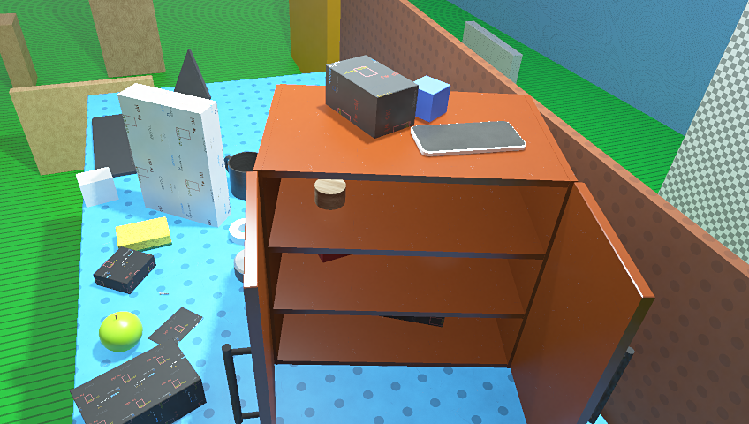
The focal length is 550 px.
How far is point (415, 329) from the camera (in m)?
1.006
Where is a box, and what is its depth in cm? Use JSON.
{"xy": [124, 270], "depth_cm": 105.4}
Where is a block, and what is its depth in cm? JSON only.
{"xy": [97, 186], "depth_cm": 123.0}
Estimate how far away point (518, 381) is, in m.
0.920
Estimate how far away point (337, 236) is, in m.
0.802
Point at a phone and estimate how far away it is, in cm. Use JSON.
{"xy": [466, 138], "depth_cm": 77.4}
